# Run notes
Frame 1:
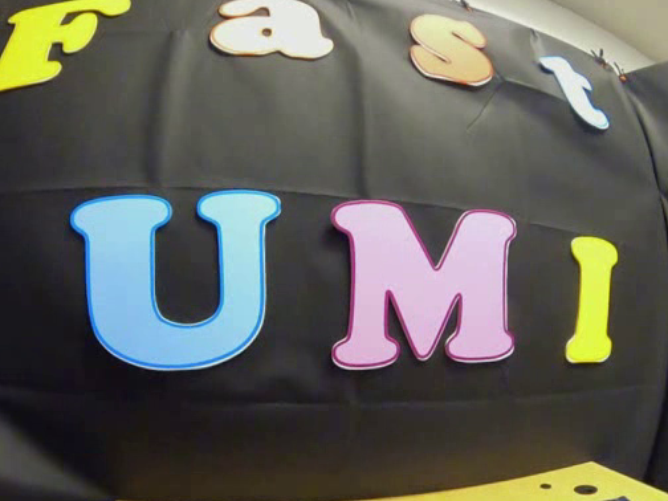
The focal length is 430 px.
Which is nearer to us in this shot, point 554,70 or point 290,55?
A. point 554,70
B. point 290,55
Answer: B.
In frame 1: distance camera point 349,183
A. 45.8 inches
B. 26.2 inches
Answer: B.
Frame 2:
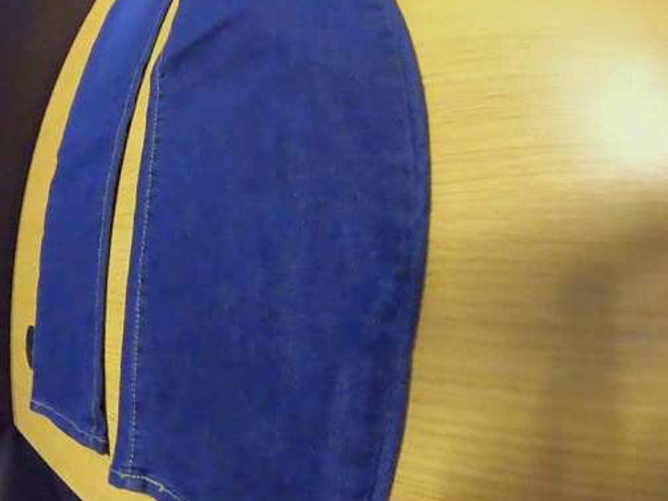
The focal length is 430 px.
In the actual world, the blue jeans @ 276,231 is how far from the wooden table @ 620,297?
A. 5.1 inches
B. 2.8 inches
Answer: A.
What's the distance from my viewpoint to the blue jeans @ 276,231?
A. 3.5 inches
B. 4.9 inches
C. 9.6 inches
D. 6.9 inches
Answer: D.
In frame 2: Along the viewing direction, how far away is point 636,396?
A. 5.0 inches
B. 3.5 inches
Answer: B.
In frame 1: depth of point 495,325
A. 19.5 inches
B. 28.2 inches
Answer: B.
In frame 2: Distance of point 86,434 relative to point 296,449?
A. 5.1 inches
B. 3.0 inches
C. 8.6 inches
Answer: C.
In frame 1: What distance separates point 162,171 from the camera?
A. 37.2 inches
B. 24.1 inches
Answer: B.
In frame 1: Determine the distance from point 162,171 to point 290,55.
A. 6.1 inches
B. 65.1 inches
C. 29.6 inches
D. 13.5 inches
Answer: D.
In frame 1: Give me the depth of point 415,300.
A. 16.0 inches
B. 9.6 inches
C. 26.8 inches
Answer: C.
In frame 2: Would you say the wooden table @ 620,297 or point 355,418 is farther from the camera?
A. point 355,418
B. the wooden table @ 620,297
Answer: A.
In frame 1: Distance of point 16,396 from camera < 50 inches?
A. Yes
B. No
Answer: A.
